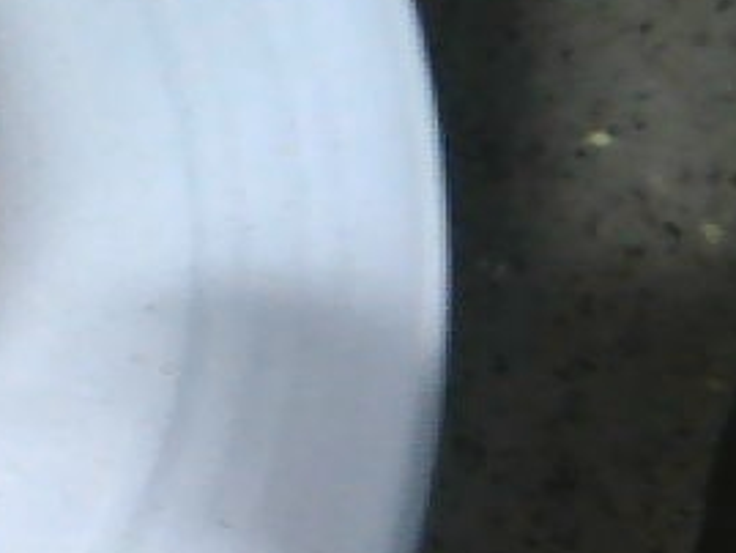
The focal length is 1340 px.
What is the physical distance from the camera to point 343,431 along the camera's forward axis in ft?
0.513

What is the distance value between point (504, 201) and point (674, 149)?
0.021m

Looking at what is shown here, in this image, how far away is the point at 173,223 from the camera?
0.580 ft

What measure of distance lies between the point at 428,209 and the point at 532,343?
3.3cm

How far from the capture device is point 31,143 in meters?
0.184

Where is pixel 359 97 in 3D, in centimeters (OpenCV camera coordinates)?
(-0.1, -2.0, 15.3)

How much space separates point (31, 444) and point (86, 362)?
0.014 meters

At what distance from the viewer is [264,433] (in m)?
0.170

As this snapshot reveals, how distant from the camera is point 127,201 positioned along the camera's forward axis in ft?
0.588

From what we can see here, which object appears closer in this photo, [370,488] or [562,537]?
[370,488]

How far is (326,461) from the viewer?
158 millimetres

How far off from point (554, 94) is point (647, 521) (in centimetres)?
5.2

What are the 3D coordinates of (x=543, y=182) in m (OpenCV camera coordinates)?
(0.022, -0.012, 0.171)

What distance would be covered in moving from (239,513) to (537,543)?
0.037 meters

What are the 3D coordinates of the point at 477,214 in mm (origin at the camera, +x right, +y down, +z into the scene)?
(14, -8, 172)

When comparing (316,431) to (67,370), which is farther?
(67,370)

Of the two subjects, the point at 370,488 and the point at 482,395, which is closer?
the point at 370,488

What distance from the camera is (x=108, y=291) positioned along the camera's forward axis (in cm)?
18.0

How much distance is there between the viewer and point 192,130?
0.574 ft

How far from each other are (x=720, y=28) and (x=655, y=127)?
1.4 cm

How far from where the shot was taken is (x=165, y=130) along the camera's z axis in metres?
0.177
